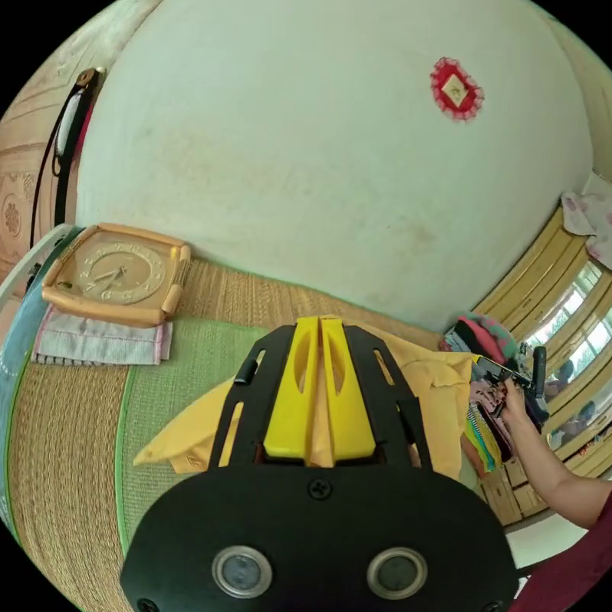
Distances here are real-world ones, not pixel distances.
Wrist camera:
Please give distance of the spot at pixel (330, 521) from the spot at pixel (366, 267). Around 956 millimeters.
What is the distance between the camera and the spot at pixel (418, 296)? Its depth is about 1148 millimeters.
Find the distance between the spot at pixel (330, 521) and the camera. The depth is 35 millimeters.
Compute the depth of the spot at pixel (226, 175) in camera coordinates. It's roughly 568 millimeters from the lens.
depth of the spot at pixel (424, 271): Roughly 1034 millimeters from the viewpoint.
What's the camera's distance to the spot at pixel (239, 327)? Depth: 580 millimeters.
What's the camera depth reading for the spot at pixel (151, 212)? The camera is 557 millimeters from the spot at pixel (151, 212).
